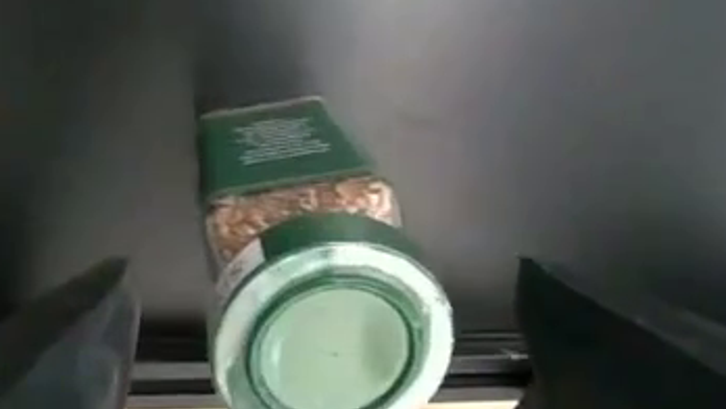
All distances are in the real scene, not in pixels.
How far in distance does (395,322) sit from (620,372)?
0.045m

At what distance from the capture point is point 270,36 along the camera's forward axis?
206mm

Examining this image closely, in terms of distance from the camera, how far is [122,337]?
3.73 inches

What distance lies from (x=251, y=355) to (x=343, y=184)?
0.128ft

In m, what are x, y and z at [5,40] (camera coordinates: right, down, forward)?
(-0.106, -0.048, 0.185)

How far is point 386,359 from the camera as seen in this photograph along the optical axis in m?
0.126

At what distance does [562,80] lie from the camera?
238 mm

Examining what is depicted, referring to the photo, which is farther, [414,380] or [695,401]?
[414,380]

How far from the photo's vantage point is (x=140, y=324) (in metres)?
0.233

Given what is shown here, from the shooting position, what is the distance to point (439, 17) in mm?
218

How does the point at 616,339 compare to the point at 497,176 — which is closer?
the point at 616,339

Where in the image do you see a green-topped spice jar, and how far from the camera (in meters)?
(313, 303), 0.118 meters

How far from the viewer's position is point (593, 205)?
262 millimetres

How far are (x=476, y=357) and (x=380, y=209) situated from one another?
13.5cm

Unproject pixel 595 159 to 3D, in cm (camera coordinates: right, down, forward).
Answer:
(8.2, -1.6, 25.4)

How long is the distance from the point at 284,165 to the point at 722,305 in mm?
227

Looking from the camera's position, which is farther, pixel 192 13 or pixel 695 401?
pixel 192 13

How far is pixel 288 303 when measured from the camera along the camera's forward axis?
0.383 ft
